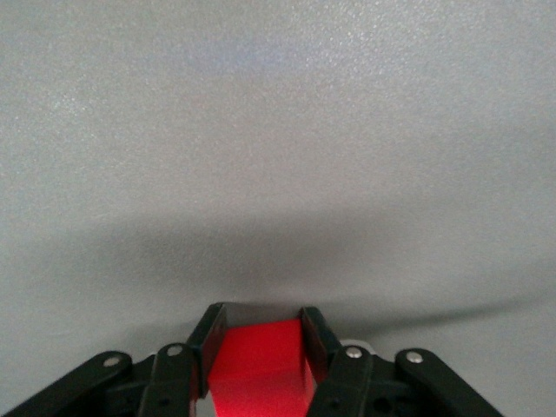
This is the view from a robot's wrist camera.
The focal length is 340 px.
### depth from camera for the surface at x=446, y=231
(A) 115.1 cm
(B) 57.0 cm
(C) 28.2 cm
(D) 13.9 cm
D

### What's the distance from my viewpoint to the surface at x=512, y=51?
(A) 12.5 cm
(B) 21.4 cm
A

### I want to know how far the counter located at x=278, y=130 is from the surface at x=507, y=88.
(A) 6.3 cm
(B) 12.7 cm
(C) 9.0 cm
C

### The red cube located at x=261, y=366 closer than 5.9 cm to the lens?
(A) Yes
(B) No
B

